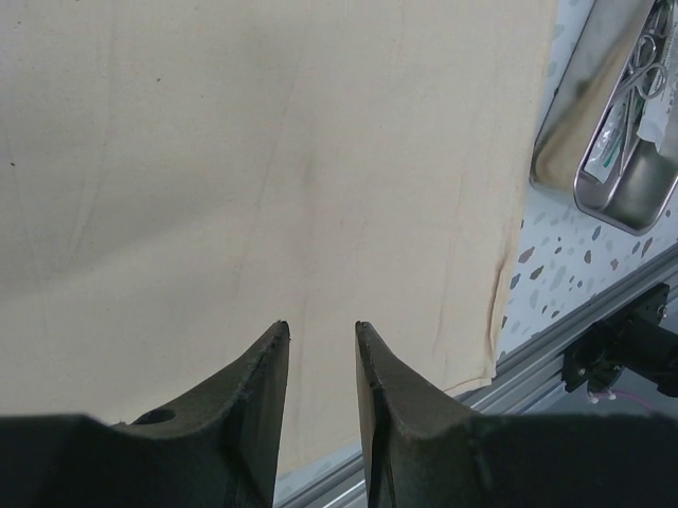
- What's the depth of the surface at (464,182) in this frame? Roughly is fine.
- 29 centimetres.
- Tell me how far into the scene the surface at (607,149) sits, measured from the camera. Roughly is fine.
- 36 centimetres.
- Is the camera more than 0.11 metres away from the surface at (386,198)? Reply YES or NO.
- YES.
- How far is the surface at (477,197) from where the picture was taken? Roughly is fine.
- 30 centimetres.
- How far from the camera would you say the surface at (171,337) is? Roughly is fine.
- 22 centimetres.
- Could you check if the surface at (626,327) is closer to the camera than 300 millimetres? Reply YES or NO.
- NO.
